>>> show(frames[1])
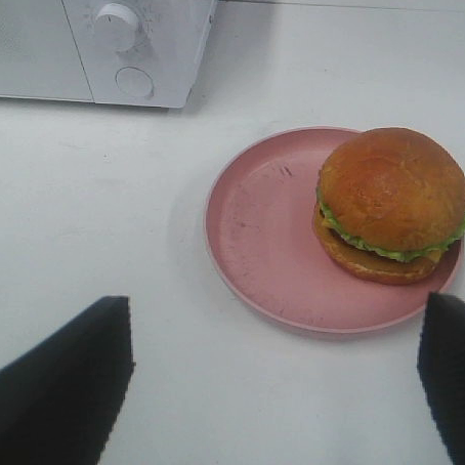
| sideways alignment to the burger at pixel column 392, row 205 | 3 inches right |
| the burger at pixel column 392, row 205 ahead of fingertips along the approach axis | 8 inches |
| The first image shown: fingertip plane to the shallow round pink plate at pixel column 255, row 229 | 12 inches |
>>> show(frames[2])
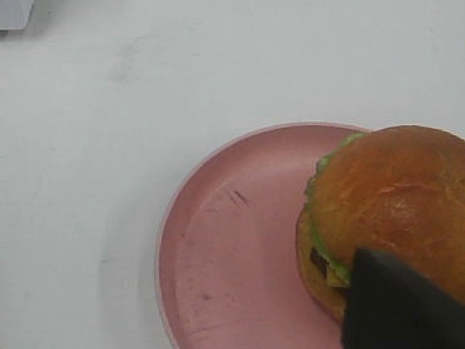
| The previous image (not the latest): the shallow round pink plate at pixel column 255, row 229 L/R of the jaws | left |
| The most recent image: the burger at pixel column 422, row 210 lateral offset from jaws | 5 inches right |
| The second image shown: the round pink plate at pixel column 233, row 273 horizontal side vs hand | right |
